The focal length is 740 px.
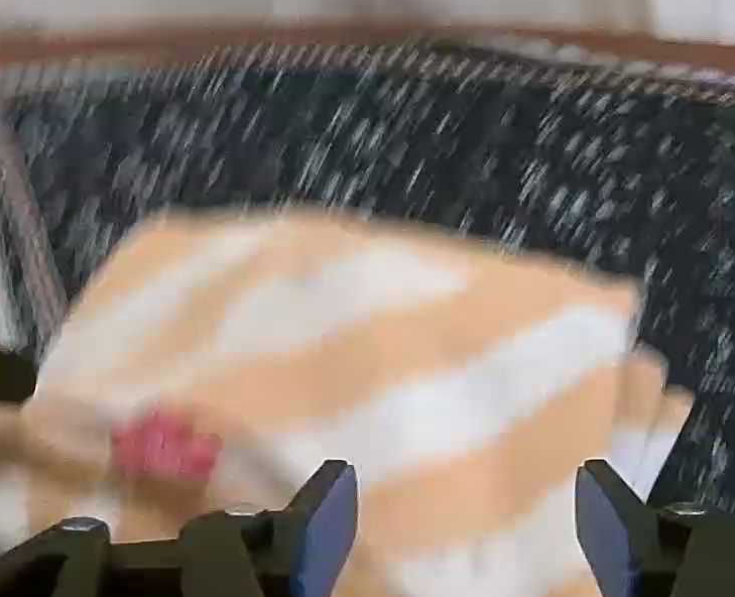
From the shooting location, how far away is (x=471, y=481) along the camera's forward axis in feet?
0.677

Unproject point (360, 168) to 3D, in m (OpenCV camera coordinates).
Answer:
(-0.004, -0.065, 0.378)

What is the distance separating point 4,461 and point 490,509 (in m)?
0.175

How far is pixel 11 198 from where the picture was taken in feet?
1.377

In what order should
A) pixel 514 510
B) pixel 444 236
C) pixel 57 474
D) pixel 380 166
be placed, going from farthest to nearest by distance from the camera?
pixel 380 166 > pixel 444 236 > pixel 57 474 > pixel 514 510

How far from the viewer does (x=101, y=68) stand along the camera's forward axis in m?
0.546

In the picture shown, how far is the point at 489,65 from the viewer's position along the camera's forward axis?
44.6 centimetres

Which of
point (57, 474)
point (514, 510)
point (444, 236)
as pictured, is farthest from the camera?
point (444, 236)

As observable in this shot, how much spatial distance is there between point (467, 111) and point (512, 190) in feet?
0.265

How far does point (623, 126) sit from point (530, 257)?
0.396 ft

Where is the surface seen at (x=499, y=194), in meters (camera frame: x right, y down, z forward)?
(0.061, -0.048, 0.344)

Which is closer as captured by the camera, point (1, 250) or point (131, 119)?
point (1, 250)

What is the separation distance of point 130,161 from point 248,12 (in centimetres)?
24.4

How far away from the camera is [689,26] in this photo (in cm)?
49.2

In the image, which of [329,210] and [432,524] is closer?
[432,524]

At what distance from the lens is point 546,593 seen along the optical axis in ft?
0.591

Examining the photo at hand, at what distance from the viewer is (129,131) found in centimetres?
45.2

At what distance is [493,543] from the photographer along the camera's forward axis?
19.4 centimetres

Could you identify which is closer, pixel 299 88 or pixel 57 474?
pixel 57 474

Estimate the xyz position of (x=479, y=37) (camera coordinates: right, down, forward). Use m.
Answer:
(0.070, -0.170, 0.471)

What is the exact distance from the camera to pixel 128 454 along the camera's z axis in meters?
0.214

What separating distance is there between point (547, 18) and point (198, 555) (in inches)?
20.71

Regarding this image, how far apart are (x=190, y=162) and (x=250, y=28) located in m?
0.230
